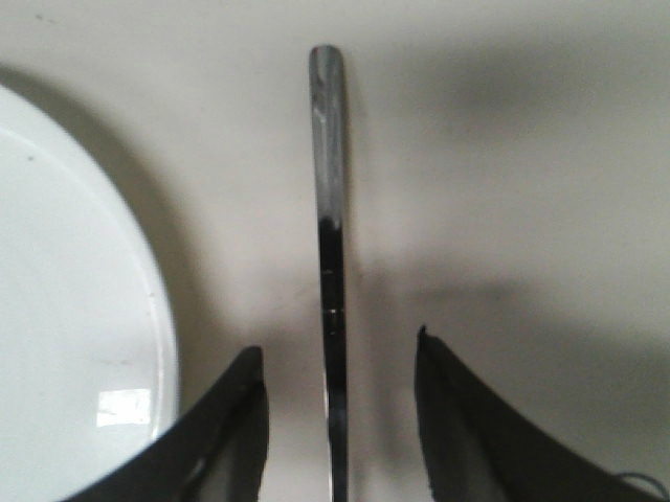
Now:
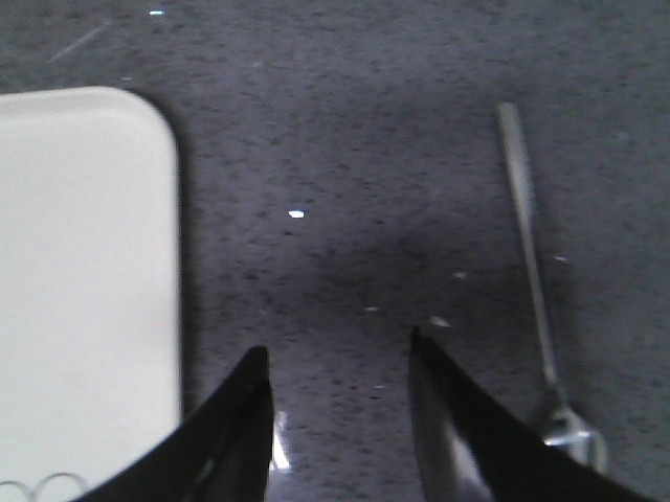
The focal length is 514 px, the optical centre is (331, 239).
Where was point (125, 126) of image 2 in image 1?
out of view
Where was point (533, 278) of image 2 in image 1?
out of view
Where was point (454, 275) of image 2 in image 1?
out of view
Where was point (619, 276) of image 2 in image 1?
out of view
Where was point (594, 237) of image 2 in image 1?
out of view
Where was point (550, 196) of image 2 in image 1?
out of view
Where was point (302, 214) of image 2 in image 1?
out of view
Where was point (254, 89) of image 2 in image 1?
out of view
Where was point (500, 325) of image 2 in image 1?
out of view
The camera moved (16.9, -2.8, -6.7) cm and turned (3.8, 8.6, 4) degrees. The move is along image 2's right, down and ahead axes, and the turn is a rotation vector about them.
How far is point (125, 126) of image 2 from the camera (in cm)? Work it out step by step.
Same point in image 1: out of view, so can't triangulate
Depth: about 22.6 cm
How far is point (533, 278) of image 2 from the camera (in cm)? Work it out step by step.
Same point in image 1: out of view, so can't triangulate
Depth: about 22.9 cm
